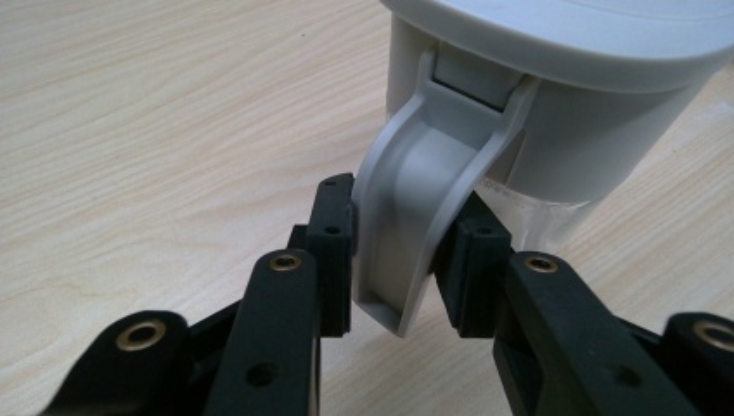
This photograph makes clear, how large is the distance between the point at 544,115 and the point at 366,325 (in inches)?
4.01

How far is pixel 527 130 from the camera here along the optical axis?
0.08 m

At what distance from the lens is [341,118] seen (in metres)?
0.21

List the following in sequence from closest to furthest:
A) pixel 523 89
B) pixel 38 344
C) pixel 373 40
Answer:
pixel 523 89 → pixel 38 344 → pixel 373 40

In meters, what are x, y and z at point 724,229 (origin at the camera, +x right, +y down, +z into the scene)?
(0.158, 0.010, 0.163)

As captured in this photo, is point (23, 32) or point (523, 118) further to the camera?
point (23, 32)

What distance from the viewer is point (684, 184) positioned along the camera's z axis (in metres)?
0.18

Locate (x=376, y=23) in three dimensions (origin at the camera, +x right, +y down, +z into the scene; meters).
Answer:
(0.008, -0.128, 0.260)

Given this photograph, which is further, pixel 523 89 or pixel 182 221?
pixel 182 221

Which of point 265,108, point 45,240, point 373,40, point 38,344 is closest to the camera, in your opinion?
point 38,344

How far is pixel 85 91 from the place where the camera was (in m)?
0.22

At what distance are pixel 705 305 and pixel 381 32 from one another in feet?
0.74

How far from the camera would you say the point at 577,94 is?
2.73 inches

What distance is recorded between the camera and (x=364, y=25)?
0.26 meters

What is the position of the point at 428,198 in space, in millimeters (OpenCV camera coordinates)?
(14, -2, 82)

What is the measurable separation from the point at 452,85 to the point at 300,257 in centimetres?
4.8

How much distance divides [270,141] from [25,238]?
11.8 centimetres

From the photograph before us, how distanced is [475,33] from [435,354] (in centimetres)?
11.3

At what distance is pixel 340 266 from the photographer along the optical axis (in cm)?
8.2

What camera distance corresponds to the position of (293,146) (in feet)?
0.64

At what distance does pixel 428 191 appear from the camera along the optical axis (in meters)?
0.08

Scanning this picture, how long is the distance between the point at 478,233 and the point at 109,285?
0.498ft

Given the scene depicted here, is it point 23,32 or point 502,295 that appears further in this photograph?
point 23,32
